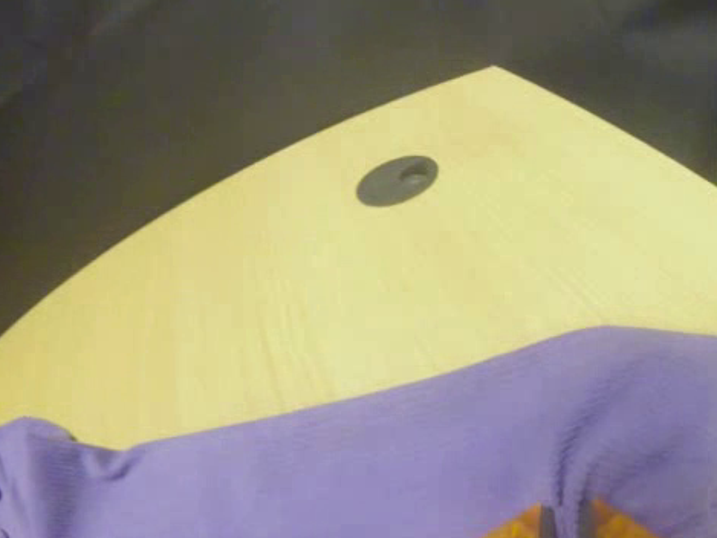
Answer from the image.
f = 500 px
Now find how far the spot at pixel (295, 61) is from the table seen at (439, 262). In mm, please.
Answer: Close to 267 mm.
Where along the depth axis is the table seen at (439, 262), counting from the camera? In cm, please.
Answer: It's about 24.4 cm away.
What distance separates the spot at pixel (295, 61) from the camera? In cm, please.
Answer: The depth is 39.2 cm.
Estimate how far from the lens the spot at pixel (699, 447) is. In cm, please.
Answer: Roughly 11.5 cm from the viewpoint.
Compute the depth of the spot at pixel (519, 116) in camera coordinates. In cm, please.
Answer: I'd estimate 32.7 cm.
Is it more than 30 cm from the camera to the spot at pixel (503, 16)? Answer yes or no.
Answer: yes
